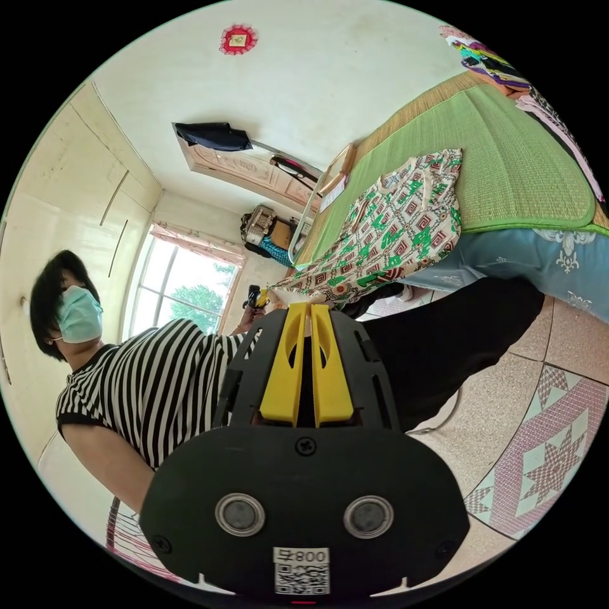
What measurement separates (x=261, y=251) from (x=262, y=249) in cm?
4.7

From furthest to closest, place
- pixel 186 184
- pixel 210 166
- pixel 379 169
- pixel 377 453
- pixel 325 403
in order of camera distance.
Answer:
pixel 186 184 → pixel 210 166 → pixel 379 169 → pixel 325 403 → pixel 377 453

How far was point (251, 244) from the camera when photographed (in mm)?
2832

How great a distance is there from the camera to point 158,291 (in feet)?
9.011

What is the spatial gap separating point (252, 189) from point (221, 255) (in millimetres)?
1313

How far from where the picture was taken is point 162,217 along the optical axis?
2361 millimetres

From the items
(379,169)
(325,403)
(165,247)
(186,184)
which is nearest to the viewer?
(325,403)

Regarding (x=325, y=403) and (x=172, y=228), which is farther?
(x=172, y=228)

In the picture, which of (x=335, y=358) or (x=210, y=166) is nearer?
(x=335, y=358)

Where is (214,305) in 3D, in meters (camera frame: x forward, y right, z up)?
(3.167, -1.822, 0.105)

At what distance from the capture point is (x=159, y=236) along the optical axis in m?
2.350

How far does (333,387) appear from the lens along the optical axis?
0.069 meters

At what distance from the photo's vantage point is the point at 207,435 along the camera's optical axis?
4.5cm

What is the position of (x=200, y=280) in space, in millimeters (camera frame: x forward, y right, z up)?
(2978, -2027, 577)

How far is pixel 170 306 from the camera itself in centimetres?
289.4

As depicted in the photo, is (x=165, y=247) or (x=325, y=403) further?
(x=165, y=247)

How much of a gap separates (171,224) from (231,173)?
1.597m

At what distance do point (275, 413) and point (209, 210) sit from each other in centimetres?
363.1

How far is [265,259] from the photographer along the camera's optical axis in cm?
316.7

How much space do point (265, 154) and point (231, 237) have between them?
1860 millimetres

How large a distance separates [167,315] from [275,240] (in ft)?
8.461

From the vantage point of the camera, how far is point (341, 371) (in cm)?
7.6

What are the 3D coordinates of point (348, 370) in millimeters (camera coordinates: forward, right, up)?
(75, 18, -26)
